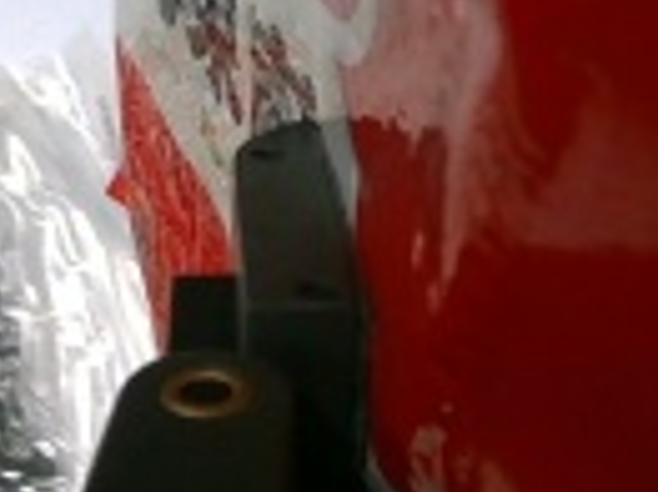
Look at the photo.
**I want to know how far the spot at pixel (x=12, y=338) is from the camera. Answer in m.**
0.327

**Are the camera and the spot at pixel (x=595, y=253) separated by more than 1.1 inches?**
Yep.

